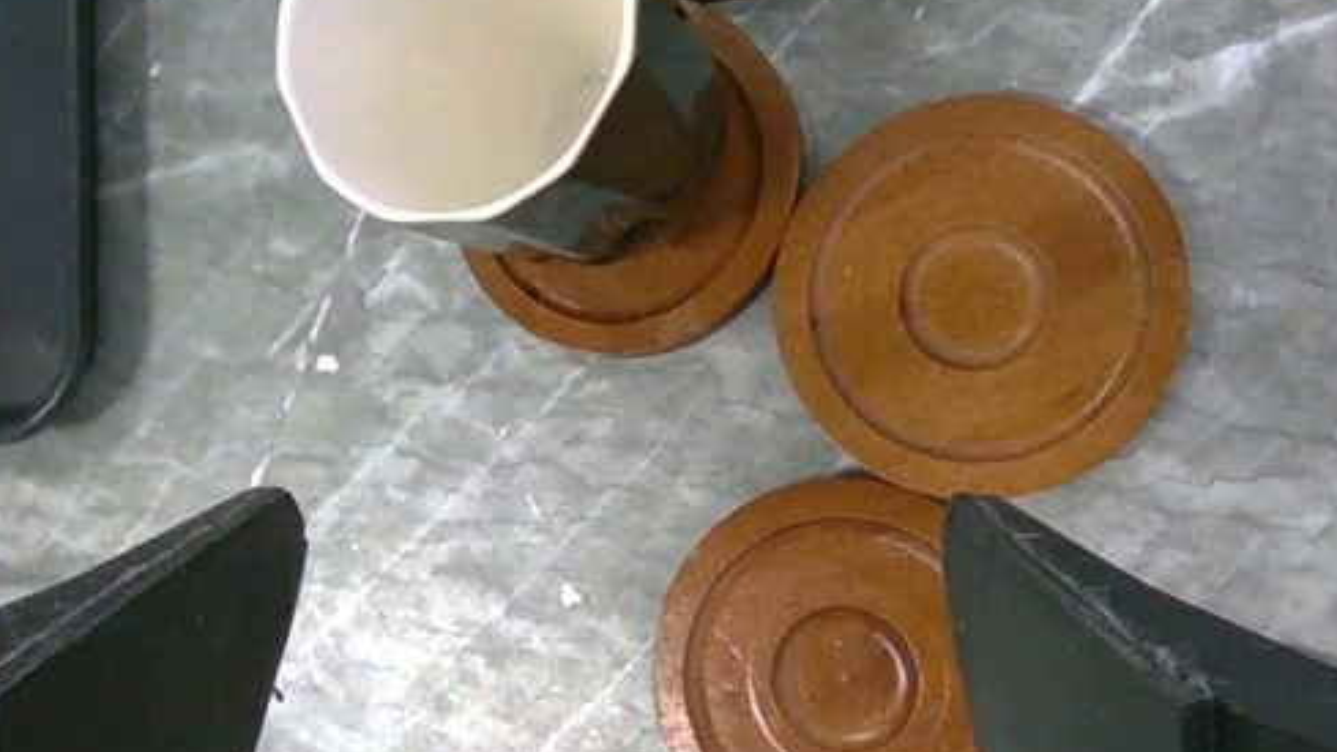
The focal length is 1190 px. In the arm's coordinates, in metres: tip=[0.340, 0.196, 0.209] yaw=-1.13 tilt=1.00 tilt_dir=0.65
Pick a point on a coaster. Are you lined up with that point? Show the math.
Coaster: pixel (980, 277)
Spot straight below the gripper: (864, 499)
Error right in the picture ≈ 0.033 m
Error up in the picture ≈ 0.060 m
Picture right, in the arm's axes = (cos(yaw), sin(yaw)) = (cos(-1.13), sin(-1.13)) = (0.427, -0.904)
Picture up, in the arm's axes = (-sin(yaw), cos(yaw)) = (0.904, 0.427)
Move = error right · picture right + error up · picture up = 0.033 · (0.427, -0.904) + 0.060 · (0.904, 0.427) = (0.068, -0.004) m
New position = tip + move = (0.340, 0.196) + (0.068, -0.004) = (0.408, 0.192) m
Length of the move = √(0.068² + (-0.004)²) = 0.068 m
Lined up (within 0.02 m)? 0.068 ≥ 0.02, so no
